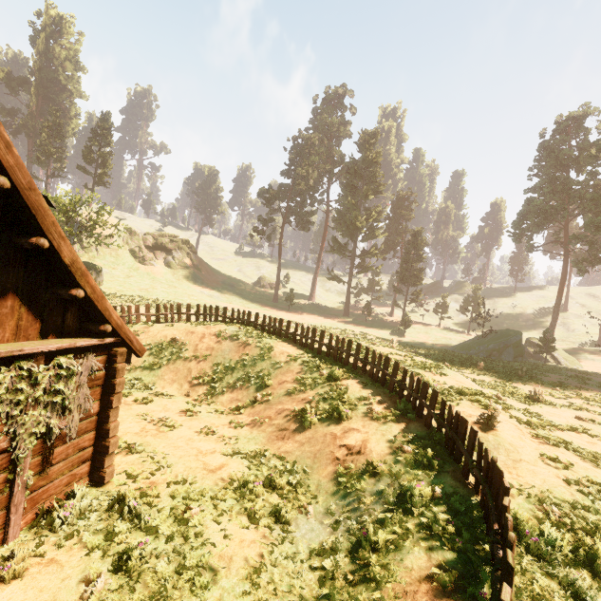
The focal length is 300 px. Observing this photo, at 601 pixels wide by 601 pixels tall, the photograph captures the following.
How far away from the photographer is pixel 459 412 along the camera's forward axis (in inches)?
330

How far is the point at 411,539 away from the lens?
593 cm

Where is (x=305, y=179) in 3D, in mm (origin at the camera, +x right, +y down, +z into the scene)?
(831, -21280, 53689)

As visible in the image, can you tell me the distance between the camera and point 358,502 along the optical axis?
7.46 metres

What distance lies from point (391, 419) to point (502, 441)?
3.25 metres

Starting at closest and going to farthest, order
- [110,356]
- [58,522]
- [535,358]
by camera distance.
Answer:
[58,522]
[110,356]
[535,358]

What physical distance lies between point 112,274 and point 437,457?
1773 inches

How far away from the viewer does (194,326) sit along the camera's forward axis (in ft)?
62.3

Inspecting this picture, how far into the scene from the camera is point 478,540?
18.6 ft

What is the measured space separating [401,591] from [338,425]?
5.67m

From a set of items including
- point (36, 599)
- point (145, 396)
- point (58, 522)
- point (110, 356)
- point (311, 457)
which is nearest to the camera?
point (36, 599)

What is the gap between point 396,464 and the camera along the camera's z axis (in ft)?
27.4

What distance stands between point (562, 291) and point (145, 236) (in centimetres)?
6027

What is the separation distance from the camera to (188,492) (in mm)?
7674

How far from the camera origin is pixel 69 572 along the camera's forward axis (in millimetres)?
5200

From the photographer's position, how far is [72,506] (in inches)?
254

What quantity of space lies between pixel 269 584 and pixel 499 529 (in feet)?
13.5

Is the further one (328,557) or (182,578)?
(328,557)

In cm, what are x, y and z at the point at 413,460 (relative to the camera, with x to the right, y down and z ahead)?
(310, 440, 830)

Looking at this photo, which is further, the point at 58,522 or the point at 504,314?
the point at 504,314

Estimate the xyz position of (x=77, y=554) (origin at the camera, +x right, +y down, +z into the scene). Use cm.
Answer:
(-409, 466, 556)

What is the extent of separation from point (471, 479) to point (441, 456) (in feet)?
3.11

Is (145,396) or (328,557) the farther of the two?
(145,396)
